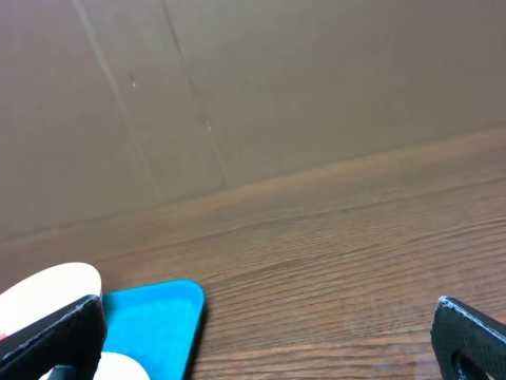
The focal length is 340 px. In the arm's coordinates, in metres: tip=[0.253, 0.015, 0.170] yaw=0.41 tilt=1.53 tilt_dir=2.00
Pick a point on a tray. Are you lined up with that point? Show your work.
Tray: at (160, 310)
Where the gripper would land if lowered vertically: below the image
Error right in the image ≈ -0.181 m
Error up in the image ≈ 0.214 m
Image right, in the arm's axes = (cos(yaw), sin(yaw)) = (cos(0.41), sin(0.41)) = (0.917, 0.399)
Image up, in the arm's axes = (-sin(yaw), cos(yaw)) = (-0.399, 0.917)
Move = error right * image right + error up * image up = -0.181 * (0.917, 0.399) + 0.214 * (-0.399, 0.917) = (-0.251, 0.124) m
New position = tip + move = (0.253, 0.015) + (-0.251, 0.124) = (0.002, 0.139) m
Distance to move = sqrt((-0.251)^2 + 0.124^2) = 0.280 m
Lined up (within 0.02 m)? 0.280 >= 0.02, so no
